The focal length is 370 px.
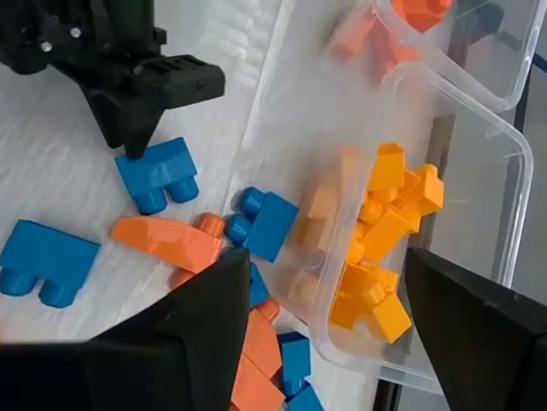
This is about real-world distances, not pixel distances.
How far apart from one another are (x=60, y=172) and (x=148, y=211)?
0.086 meters

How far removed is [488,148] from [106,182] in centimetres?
38.5

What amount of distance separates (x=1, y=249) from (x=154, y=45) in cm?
21.6

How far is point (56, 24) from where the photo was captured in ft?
0.726

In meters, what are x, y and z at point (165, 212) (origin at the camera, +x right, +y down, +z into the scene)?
(-0.106, 0.007, 0.372)

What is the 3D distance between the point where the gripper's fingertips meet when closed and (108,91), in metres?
0.226

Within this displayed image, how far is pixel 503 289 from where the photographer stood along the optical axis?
0.074 meters

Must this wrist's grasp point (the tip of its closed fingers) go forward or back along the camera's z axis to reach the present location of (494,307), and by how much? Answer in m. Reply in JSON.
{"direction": "back", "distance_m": 0.042}

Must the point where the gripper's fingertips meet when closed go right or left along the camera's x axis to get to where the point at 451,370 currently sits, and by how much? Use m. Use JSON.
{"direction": "right", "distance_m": 0.023}

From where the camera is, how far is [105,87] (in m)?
0.266

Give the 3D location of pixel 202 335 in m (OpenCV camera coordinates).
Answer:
(-0.013, 0.023, 0.066)

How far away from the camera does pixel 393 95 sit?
29.9cm

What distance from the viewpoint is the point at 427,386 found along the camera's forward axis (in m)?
0.289

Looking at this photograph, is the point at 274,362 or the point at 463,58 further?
the point at 463,58

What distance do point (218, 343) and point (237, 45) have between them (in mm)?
397

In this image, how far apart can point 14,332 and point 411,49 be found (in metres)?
0.421

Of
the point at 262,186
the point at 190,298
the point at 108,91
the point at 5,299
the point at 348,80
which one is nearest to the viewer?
the point at 190,298

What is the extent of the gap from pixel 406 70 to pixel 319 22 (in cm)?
19.5

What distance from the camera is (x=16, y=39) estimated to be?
0.705 feet

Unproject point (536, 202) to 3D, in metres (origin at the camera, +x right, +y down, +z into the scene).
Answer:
(1.306, -0.014, 1.767)

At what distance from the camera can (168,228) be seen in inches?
13.49

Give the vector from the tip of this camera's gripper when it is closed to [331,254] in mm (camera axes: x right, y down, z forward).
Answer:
(27, 17, 163)

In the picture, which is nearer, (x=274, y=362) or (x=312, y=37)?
(x=274, y=362)

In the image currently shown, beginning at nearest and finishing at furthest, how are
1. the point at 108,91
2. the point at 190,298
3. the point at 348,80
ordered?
the point at 190,298 → the point at 108,91 → the point at 348,80

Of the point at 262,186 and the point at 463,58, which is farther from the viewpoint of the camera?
the point at 463,58

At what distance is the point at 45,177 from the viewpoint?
0.339 metres

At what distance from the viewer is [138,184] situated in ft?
1.102
